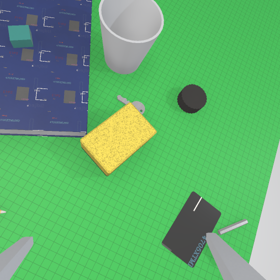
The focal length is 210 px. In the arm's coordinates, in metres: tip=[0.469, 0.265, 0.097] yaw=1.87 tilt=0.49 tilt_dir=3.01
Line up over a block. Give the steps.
Block: at (20, 36)
Spot straight below the gripper: (101, 213)
Offset right in the picture: about -0.109 m
Offset up in the picture: about 0.222 m
Picture right, in the arm's axes = (cos(yaw), sin(yaw)) = (cos(1.87), sin(1.87)) = (-0.295, 0.956)
Picture up, in the arm's axes = (-sin(yaw), cos(yaw)) = (-0.956, -0.295)
Move = offset right * picture right + offset up * picture up = -0.109 * (-0.295, 0.956) + 0.222 * (-0.956, -0.295) = (-0.180, -0.170) m
New position = tip + move = (0.469, 0.265) + (-0.180, -0.170) = (0.289, 0.095) m
Distance to move = sqrt((-0.180)^2 + (-0.170)^2) = 0.248 m
Lined up to begin with (within 0.02 m)? 0.248 >= 0.02, so no
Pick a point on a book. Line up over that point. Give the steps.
Book: at (45, 68)
Spot straight below the gripper: (101, 213)
Offset right in the picture: about -0.078 m
Offset up in the picture: about 0.187 m
Picture right, in the arm's axes = (cos(yaw), sin(yaw)) = (cos(1.87), sin(1.87)) = (-0.295, 0.956)
Picture up, in the arm's axes = (-sin(yaw), cos(yaw)) = (-0.956, -0.295)
Move = offset right * picture right + offset up * picture up = -0.078 * (-0.295, 0.956) + 0.187 * (-0.956, -0.295) = (-0.156, -0.130) m
New position = tip + move = (0.469, 0.265) + (-0.156, -0.130) = (0.313, 0.135) m
Distance to move = sqrt((-0.156)^2 + (-0.130)^2) = 0.203 m
Lined up to begin with (within 0.02 m)? 0.203 >= 0.02, so no
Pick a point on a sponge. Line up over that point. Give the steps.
Sponge: at (117, 138)
Spot straight below the gripper: (101, 213)
Offset right in the picture: about 0.017 m
Offset up in the picture: about 0.091 m
Picture right, in the arm's axes = (cos(yaw), sin(yaw)) = (cos(1.87), sin(1.87)) = (-0.295, 0.956)
Picture up, in the arm's axes = (-sin(yaw), cos(yaw)) = (-0.956, -0.295)
Move = offset right * picture right + offset up * picture up = 0.017 * (-0.295, 0.956) + 0.091 * (-0.956, -0.295) = (-0.092, -0.011) m
New position = tip + move = (0.469, 0.265) + (-0.092, -0.011) = (0.377, 0.254) m
Distance to move = sqrt((-0.092)^2 + (-0.011)^2) = 0.093 m
Lined up to begin with (within 0.02 m)? 0.093 >= 0.02, so no
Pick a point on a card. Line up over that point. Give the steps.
Card: at (191, 229)
Spot straight below the gripper: (101, 213)
Offset right in the picture: about 0.125 m
Offset up in the picture: about -0.025 m
Picture right, in the arm's axes = (cos(yaw), sin(yaw)) = (cos(1.87), sin(1.87)) = (-0.295, 0.956)
Picture up, in the arm's axes = (-sin(yaw), cos(yaw)) = (-0.956, -0.295)
Move = offset right * picture right + offset up * picture up = 0.125 * (-0.295, 0.956) + (-0.025) * (-0.956, -0.295) = (-0.013, 0.127) m
New position = tip + move = (0.469, 0.265) + (-0.013, 0.127) = (0.456, 0.392) m
Distance to move = sqrt((-0.013)^2 + 0.127^2) = 0.128 m
Lined up to begin with (within 0.02 m)? 0.128 >= 0.02, so no
